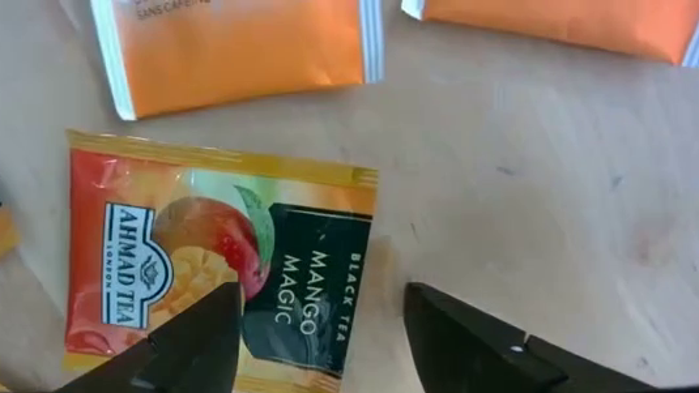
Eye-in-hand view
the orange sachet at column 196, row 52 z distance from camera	9.8 centimeters
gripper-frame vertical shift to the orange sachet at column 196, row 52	6.1 centimeters up
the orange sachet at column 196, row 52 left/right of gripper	Left
